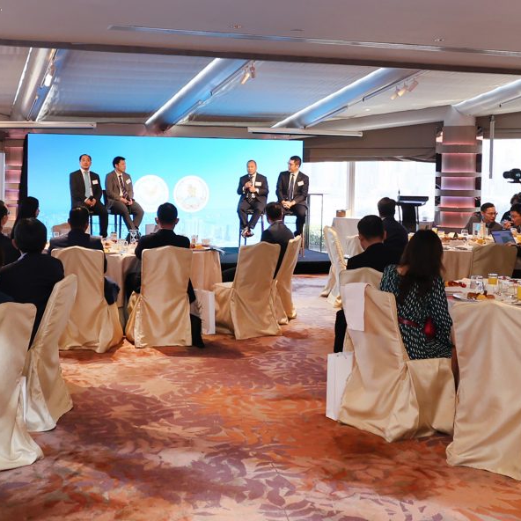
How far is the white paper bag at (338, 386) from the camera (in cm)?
488.7
